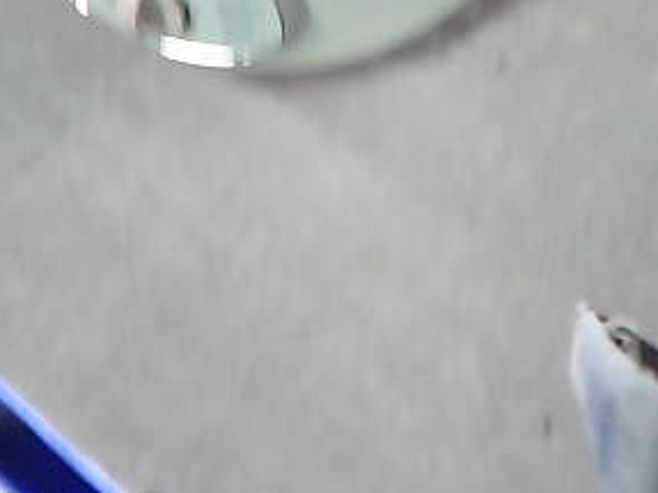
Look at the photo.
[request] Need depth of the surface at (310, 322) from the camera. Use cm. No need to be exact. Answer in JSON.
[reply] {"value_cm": 45}
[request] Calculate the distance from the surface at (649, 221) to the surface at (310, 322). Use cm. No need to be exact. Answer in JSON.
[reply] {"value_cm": 15}
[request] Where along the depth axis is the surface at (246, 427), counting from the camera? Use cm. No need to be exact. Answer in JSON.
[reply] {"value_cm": 43}
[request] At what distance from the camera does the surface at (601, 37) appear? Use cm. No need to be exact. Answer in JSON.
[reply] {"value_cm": 48}
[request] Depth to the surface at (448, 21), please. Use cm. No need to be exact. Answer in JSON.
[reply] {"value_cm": 49}
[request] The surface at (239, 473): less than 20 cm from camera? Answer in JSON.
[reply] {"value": false}
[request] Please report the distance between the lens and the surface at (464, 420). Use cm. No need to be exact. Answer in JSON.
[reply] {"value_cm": 43}
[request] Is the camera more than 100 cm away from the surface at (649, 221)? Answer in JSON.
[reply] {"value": false}
